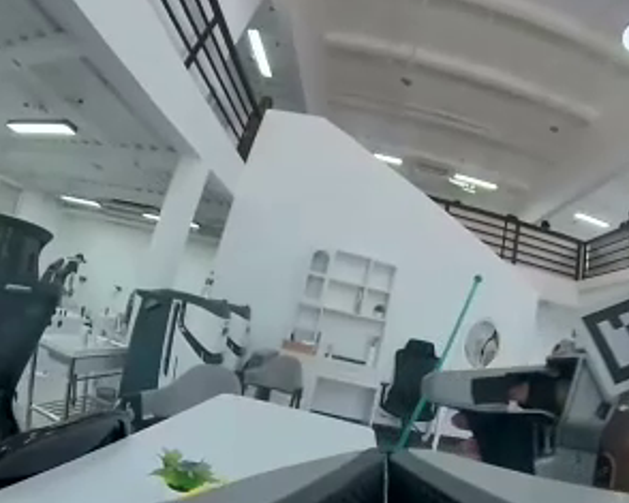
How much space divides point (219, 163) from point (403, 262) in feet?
7.237

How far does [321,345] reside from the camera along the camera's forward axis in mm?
3208

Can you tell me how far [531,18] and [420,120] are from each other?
3.108 metres

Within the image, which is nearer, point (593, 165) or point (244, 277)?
point (244, 277)

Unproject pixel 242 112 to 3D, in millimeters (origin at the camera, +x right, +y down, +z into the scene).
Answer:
(-942, -1779, 4099)

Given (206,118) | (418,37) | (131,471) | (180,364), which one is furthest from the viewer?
(418,37)

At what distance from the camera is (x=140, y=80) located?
81.14 inches

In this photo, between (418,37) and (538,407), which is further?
(418,37)

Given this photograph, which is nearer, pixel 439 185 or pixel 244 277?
pixel 244 277

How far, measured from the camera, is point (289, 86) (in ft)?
18.055

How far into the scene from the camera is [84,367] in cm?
206.8

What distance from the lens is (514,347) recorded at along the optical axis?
318.2cm

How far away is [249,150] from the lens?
4087 mm

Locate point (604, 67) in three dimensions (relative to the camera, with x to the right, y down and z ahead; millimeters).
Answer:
(4467, -3231, 3673)

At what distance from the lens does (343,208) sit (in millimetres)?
3626

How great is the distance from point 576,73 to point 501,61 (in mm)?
1308

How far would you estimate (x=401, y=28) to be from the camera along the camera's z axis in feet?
15.763

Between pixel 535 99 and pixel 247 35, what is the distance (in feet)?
16.919

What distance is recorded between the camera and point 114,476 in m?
0.453

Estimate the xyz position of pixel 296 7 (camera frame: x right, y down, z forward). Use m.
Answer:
(-0.368, -3.419, 4.116)

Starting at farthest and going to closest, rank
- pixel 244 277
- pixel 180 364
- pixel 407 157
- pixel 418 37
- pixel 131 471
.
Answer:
pixel 407 157 > pixel 418 37 > pixel 244 277 > pixel 180 364 > pixel 131 471

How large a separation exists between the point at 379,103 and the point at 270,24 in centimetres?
278.8

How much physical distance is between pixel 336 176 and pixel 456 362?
2522 mm
